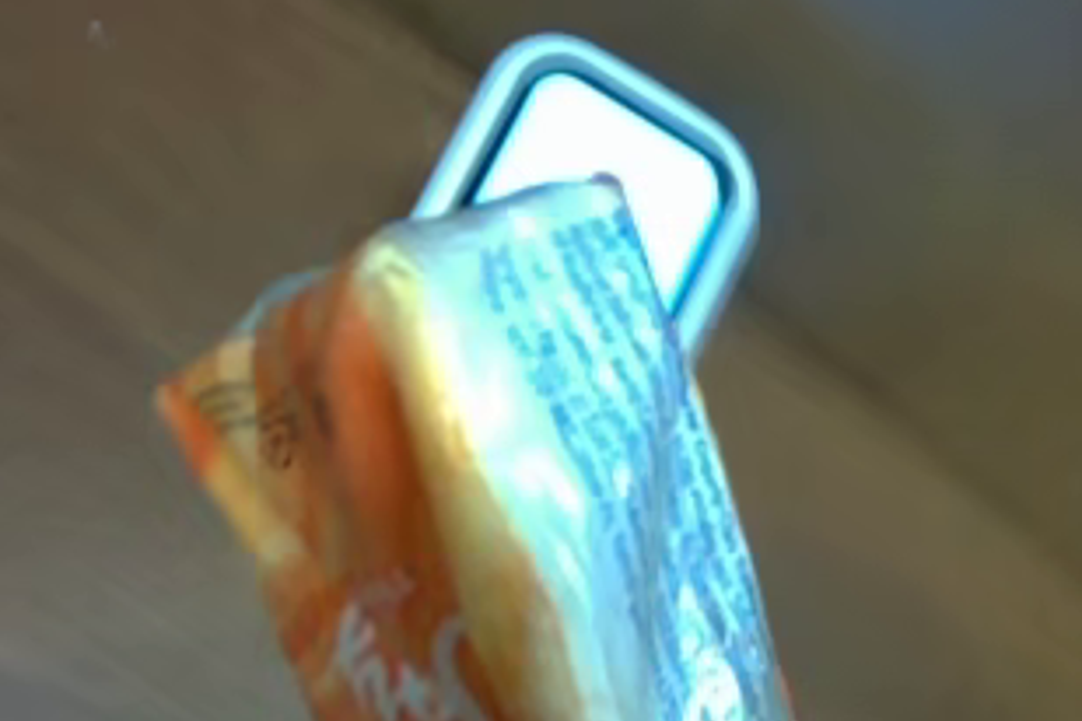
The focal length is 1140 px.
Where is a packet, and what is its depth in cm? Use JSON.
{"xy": [442, 435], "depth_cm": 7.6}
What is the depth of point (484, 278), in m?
0.081
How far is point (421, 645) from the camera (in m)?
0.088
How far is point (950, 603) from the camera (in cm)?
43.7
